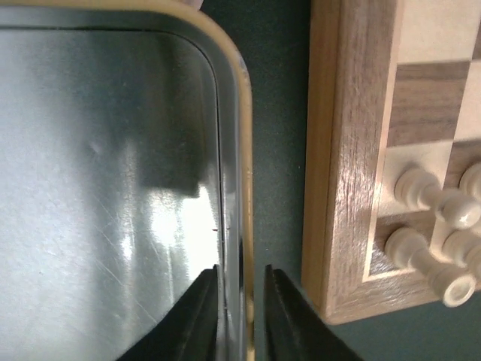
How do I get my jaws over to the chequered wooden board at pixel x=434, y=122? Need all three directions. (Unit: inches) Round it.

3 right, 2 up, 2 forward

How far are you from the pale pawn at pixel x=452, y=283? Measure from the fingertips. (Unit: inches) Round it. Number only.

3

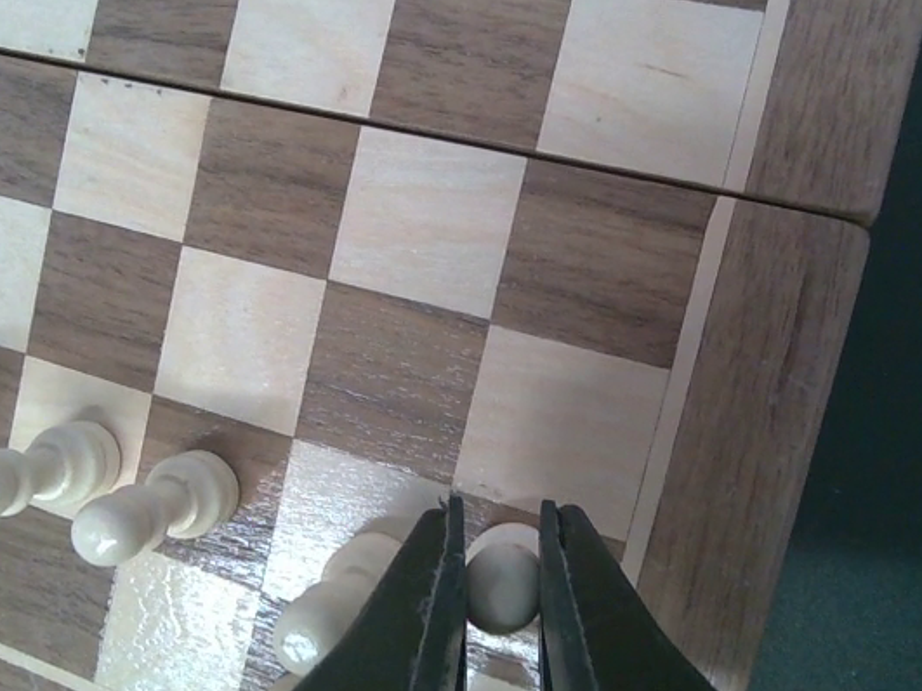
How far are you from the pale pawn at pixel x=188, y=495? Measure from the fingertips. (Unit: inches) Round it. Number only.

2

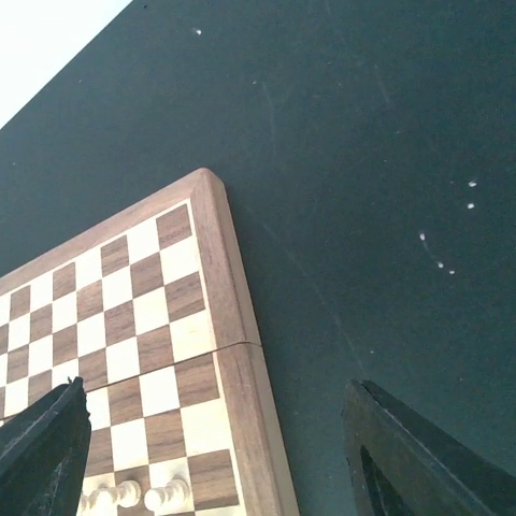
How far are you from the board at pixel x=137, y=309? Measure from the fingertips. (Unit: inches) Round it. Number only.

9

